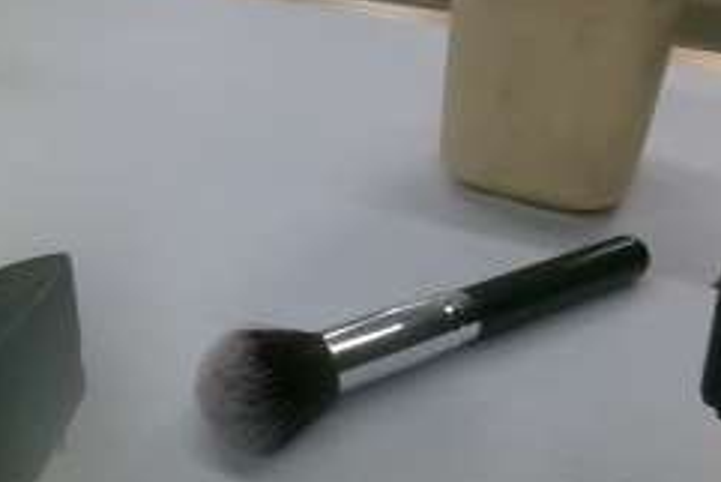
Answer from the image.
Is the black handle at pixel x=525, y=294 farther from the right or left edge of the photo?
left
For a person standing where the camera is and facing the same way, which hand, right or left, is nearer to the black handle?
right
